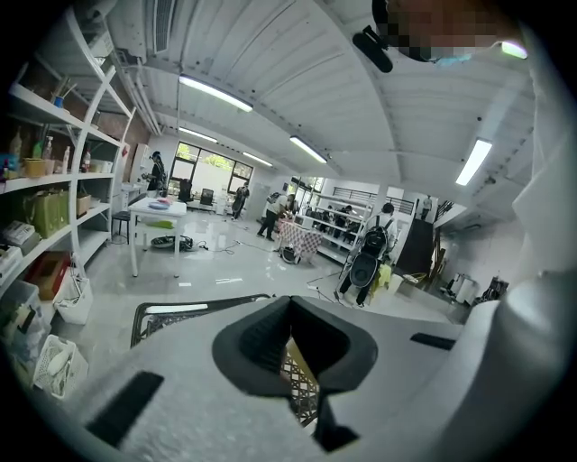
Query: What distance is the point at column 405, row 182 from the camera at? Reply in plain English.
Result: Its depth is about 2.97m.
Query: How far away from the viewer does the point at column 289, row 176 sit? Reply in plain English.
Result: 5.45m.
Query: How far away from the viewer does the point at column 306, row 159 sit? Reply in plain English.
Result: Depth: 4.34m.
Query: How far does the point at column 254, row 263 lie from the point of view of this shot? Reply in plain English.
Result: It's 2.43m away.
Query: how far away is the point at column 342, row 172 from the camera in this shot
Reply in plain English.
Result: 4.24m from the camera.
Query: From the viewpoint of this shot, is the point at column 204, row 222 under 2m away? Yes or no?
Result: no
